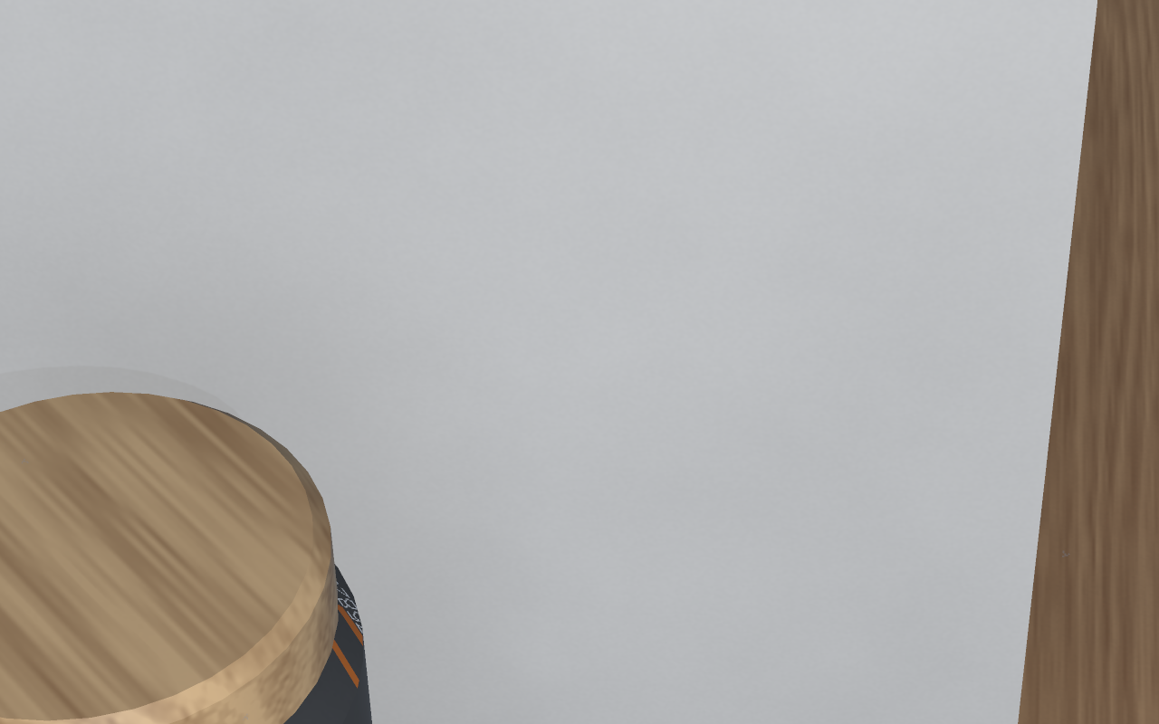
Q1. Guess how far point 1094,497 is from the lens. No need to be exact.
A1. About 54 cm.

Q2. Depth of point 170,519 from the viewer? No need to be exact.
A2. About 36 cm.

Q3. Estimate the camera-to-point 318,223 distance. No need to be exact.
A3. About 39 cm.

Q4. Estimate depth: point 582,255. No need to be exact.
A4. About 39 cm.

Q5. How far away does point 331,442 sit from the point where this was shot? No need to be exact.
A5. About 41 cm.

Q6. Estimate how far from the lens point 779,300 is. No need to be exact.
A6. About 39 cm.

